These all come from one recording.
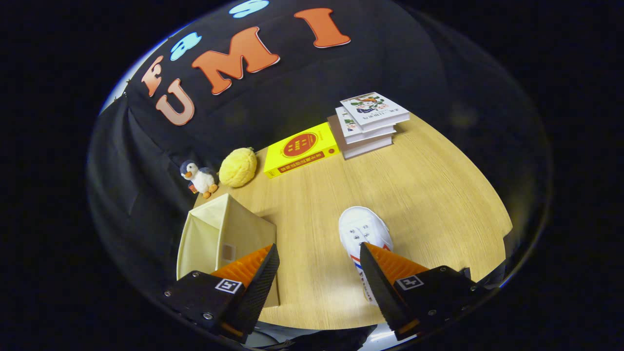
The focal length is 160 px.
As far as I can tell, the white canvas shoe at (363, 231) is 258 mm from the camera.
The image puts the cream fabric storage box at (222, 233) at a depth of 219 mm.
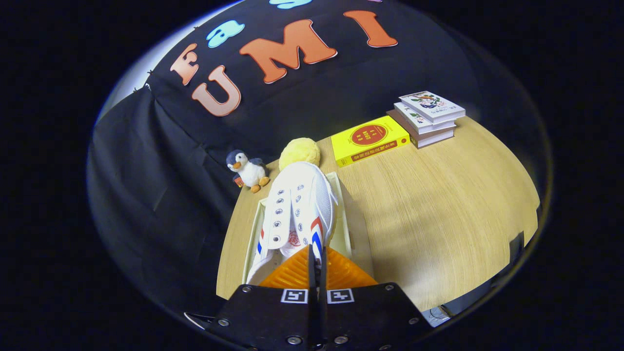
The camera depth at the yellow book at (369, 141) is 520 mm.
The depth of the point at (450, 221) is 250 mm.
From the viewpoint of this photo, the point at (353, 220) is 247 mm away.
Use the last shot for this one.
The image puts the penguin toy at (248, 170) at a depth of 662 mm.
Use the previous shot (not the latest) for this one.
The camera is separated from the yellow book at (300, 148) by 537 mm.
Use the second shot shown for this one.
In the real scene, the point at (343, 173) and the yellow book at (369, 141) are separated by 158 mm, point to point.
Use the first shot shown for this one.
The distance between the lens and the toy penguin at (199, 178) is 616 mm.
